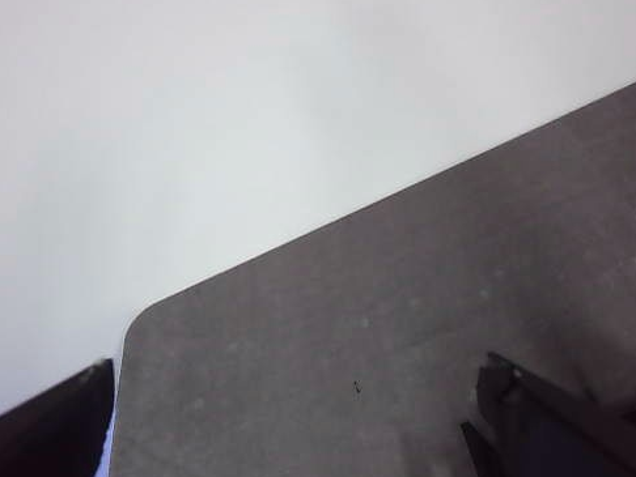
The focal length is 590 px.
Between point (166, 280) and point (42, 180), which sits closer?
point (42, 180)

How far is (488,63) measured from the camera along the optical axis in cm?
74.8

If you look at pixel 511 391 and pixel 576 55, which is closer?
pixel 511 391

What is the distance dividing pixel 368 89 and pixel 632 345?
1.347 ft

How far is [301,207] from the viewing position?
0.85 m

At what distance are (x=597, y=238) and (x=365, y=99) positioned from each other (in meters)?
0.32

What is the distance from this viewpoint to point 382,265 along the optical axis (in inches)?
30.58

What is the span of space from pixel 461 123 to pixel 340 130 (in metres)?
0.16

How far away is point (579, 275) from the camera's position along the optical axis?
0.65 meters

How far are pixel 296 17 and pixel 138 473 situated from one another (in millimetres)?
576

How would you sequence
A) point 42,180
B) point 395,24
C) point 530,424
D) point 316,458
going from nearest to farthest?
point 530,424, point 316,458, point 395,24, point 42,180

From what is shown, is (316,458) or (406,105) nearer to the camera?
(316,458)

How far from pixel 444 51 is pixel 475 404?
41.3 cm

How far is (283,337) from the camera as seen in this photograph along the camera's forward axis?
767mm

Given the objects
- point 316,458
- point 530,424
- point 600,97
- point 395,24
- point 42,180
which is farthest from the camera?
point 600,97

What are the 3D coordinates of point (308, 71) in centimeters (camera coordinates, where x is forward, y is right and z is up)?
(71.9, -1.2, 20.1)

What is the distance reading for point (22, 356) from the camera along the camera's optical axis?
956 mm

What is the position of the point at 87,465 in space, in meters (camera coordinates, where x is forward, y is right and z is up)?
(0.110, -0.044, -0.043)

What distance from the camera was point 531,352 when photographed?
61.2cm

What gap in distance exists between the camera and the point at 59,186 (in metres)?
0.77

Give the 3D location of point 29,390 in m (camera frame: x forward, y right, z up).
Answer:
(1.010, -0.499, -0.263)

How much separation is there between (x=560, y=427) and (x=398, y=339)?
603mm

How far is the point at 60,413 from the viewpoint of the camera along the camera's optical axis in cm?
10.0
